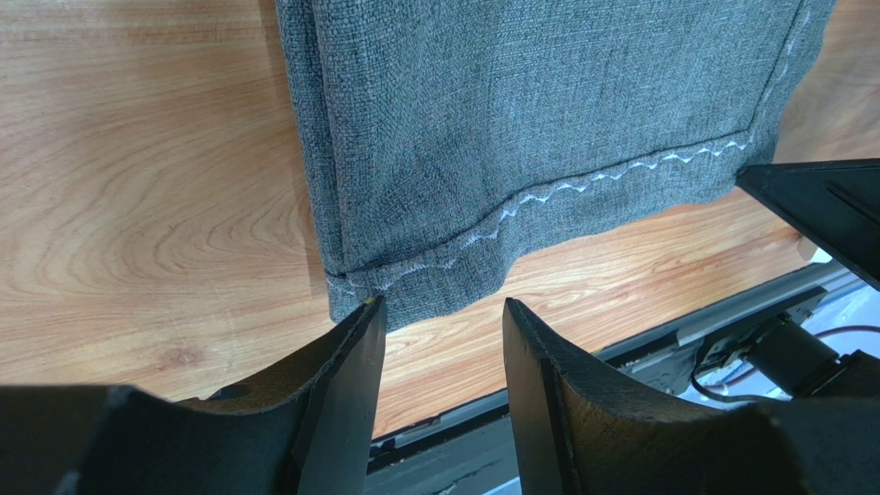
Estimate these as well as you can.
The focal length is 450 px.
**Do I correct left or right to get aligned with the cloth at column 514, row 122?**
right

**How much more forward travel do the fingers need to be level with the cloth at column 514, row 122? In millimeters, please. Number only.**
64

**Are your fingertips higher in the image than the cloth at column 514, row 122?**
no

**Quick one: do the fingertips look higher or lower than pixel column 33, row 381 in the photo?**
higher

